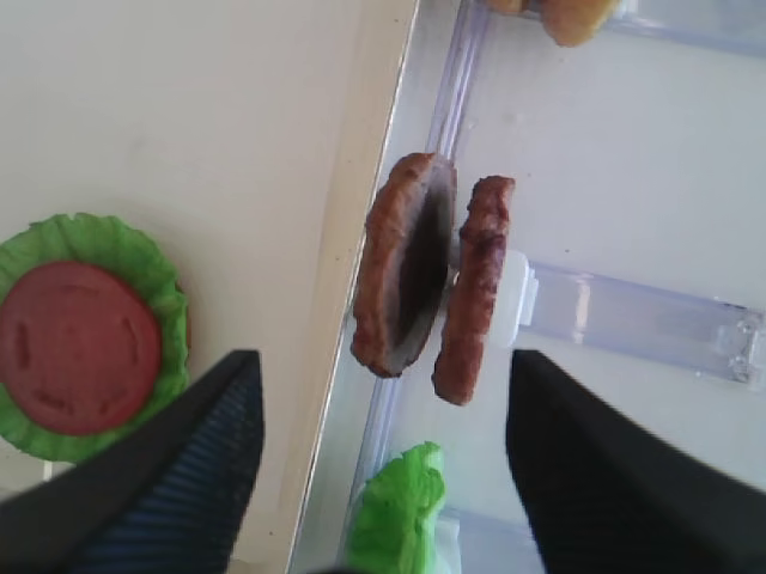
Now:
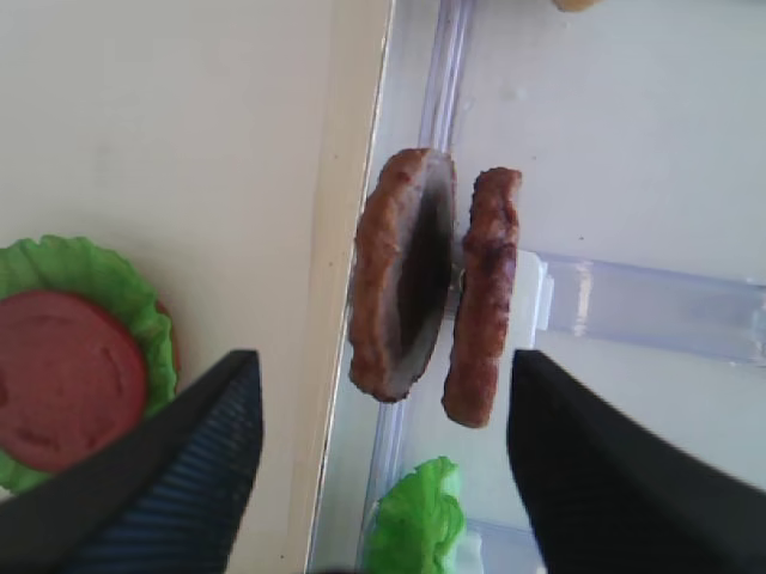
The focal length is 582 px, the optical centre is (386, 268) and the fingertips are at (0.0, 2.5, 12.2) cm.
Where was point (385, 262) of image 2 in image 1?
[391, 245]
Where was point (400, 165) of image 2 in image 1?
[409, 165]
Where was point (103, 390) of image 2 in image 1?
[120, 358]
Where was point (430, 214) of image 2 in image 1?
[432, 213]
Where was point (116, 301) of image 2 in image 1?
[139, 277]
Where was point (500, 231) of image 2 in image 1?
[493, 224]
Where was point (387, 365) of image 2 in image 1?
[385, 339]
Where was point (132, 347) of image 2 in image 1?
[150, 319]
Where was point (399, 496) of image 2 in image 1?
[385, 479]
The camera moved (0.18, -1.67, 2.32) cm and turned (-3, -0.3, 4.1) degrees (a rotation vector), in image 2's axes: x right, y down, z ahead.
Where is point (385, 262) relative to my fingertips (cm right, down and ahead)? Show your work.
Match in image 1: (391, 245)
Lens distortion: small
Without the rotation = (391, 245) rotated by (3, 0.3, -4.1) degrees = (391, 214)
Parallax in y = 214 - 262 = -48 px
Pixels from centre = 214 - 268 = -54 px
Depth = (focal length * move down - pixels from centre * move ahead) / parallax = (582 * (-1.67) - (-54) * 2.32) / (-48) = (-971.94 - (-125.28)) / (-48) = -846.66 / (-48) = 17.6 cm
Right of the camera = (x - centre x) * depth / focal length = (385 - 386) * 17.6 / 582 = 0.0 cm
Down from the camera = (y - centre y) * depth / focal length = (262 - 268) * 17.6 / 582 = -0.2 cm
From the fingertips = (right, down, depth) - fingertips = (0.0, -0.2, 17.6) - (0.0, 2.5, 12.2) = (0.0, -2.7, 5.4) cm
Between the fingers? no
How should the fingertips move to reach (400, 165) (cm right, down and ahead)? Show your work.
Match in image 1: (409, 165)
Lens distortion: small
Without the rotation = (409, 165) rotated by (3, 0.3, -4.1) degrees = (404, 132)
Parallax in y = 132 - 165 = -33 px
Pixels from centre = 132 - 268 = -136 px
Depth = (focal length * move down - pixels from centre * move ahead) / parallax = (582 * (-1.67) - (-136) * 2.32) / (-33) = (-971.94 - (-315.52)) / (-33) = -656.42 / (-33) = 19.9 cm
Right of the camera = (x - centre x) * depth / focal length = (400 - 386) * 19.9 / 582 = 0.5 cm
Down from the camera = (y - centre y) * depth / focal length = (165 - 268) * 19.9 / 582 = -3.5 cm
From the fingertips = (right, down, depth) - fingertips = (0.5, -3.5, 19.9) - (0.0, 2.5, 12.2) = (0.5, -6.0, 7.7) cm
Between the fingers? no
